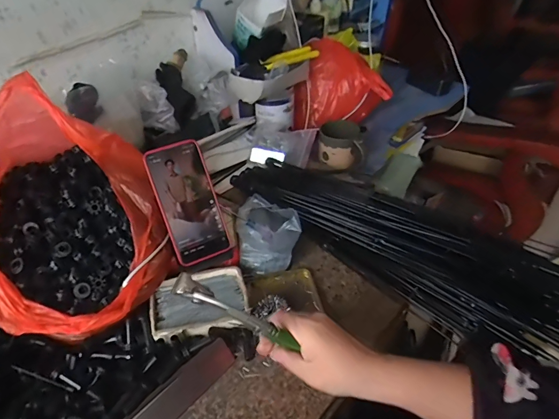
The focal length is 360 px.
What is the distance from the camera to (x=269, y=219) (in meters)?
0.61

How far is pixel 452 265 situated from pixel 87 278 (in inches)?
19.00

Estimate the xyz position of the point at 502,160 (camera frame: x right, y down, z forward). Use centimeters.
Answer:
(78.9, -17.4, 134.6)

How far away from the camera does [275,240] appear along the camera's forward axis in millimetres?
542

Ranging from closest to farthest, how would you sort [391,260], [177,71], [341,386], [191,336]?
[341,386], [191,336], [391,260], [177,71]

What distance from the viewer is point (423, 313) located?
1.650 feet

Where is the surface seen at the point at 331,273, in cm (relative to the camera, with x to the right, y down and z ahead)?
(7.9, 9.8, 56.1)

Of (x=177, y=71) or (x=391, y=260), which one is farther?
(x=177, y=71)

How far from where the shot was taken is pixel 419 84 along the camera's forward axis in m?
1.13

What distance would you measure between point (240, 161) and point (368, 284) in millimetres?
380

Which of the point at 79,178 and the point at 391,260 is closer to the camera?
the point at 79,178

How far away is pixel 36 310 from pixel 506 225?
1.52 m

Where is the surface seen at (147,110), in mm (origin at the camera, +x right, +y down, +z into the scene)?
(-255, -191, 685)

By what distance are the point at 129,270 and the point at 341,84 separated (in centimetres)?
64.0

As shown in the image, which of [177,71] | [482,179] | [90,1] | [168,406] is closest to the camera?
[168,406]

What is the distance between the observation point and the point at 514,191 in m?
1.41

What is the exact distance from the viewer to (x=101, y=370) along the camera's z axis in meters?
0.42

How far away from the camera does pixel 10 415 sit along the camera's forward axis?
37.4cm

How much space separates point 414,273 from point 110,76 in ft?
1.93

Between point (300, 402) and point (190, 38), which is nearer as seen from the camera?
point (300, 402)

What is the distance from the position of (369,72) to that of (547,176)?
85.4 centimetres

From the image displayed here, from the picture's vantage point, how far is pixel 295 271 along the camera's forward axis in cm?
56.1

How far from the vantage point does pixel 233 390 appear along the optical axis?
0.43 meters
